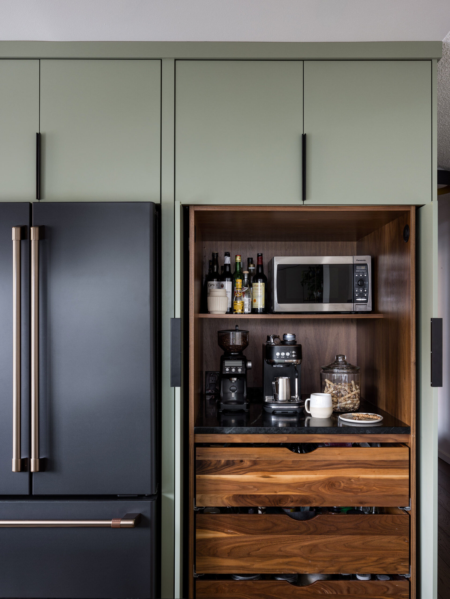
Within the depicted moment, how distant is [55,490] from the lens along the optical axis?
5.18 ft

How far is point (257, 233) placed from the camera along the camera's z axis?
218 cm

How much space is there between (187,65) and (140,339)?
1.13 meters

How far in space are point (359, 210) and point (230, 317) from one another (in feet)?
2.35

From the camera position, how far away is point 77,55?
169 centimetres

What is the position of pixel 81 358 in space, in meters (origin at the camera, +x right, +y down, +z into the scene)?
(-0.55, 0.22, 1.58)

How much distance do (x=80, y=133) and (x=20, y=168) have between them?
0.29 metres

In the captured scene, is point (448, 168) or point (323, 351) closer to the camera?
point (323, 351)

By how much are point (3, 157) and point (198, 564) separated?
182 cm

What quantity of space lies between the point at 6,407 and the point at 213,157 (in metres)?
1.27

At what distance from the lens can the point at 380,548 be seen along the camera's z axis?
65.2 inches

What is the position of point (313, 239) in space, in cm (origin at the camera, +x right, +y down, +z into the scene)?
(50, -34, 233)

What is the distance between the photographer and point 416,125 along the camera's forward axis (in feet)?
5.60

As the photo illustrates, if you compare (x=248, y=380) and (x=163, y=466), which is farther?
(x=248, y=380)

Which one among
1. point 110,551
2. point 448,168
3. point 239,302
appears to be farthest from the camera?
point 448,168

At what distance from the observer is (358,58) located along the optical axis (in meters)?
1.70

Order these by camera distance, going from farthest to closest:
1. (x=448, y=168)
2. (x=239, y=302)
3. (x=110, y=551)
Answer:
(x=448, y=168), (x=239, y=302), (x=110, y=551)

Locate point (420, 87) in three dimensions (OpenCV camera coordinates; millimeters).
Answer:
(803, -870, 1707)

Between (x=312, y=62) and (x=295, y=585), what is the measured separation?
213 cm

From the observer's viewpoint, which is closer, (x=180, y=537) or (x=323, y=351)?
(x=180, y=537)

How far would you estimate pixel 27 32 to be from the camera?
1.65 m

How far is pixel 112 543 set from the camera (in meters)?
1.56

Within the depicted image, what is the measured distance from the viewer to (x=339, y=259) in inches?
78.8
